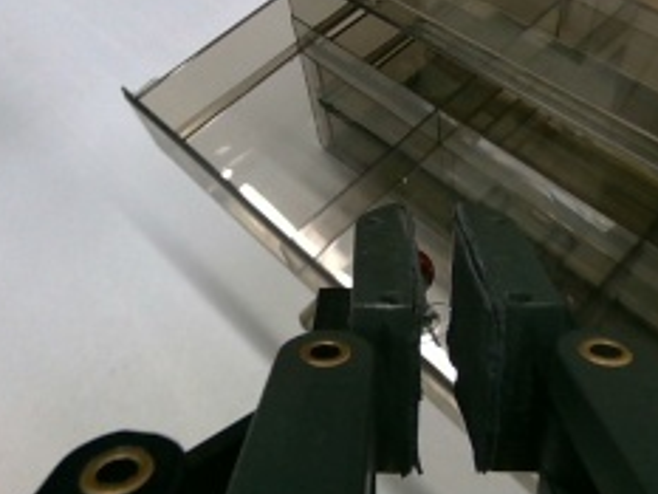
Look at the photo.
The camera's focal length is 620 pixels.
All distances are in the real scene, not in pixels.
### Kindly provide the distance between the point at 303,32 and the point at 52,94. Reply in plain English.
The distance of the point at 303,32 from the point at 52,94 is about 0.197 metres.

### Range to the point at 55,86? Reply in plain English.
The point at 55,86 is at a depth of 0.362 metres.

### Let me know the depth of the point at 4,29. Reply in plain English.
The point at 4,29 appears at a camera distance of 0.399 metres.

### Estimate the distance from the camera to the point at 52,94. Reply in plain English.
Measured from the camera, the point at 52,94 is 0.359 metres away.

